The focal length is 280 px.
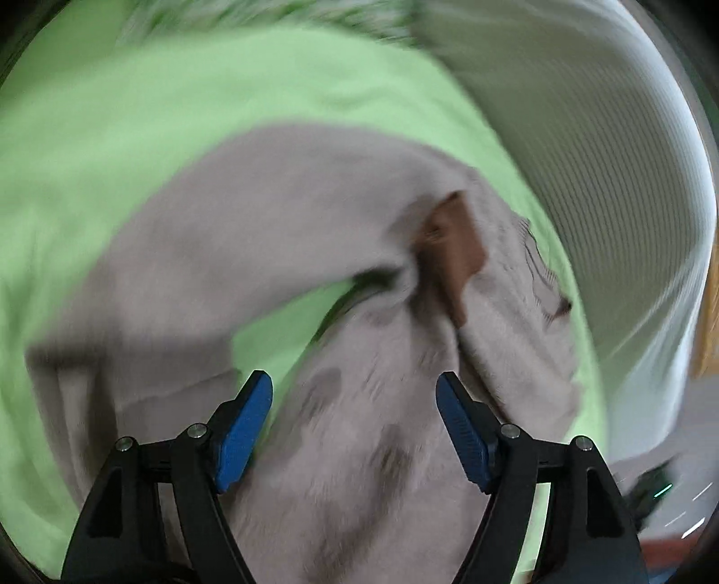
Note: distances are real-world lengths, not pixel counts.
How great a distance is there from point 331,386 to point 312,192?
10.2cm

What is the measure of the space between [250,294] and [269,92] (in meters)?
0.141

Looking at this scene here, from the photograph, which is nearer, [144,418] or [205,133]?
[144,418]

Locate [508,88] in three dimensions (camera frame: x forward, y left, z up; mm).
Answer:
(269, -220, 302)

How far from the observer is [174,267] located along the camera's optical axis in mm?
104

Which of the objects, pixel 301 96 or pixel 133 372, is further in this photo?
pixel 301 96

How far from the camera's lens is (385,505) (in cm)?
12.1

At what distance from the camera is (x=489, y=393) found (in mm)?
187

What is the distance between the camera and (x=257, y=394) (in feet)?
0.303

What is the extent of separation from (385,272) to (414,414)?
8.4 centimetres

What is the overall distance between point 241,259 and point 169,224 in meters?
0.042

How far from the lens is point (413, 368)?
0.157m

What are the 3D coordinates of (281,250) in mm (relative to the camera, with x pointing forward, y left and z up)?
(126, 35, 22)

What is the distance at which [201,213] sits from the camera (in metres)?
0.113

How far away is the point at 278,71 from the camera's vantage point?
0.149 m

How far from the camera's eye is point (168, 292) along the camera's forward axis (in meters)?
0.101

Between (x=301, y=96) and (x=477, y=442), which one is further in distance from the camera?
(x=301, y=96)

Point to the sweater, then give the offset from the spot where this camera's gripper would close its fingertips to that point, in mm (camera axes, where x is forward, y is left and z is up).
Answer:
(270, 216), offset (-2, 43, 75)
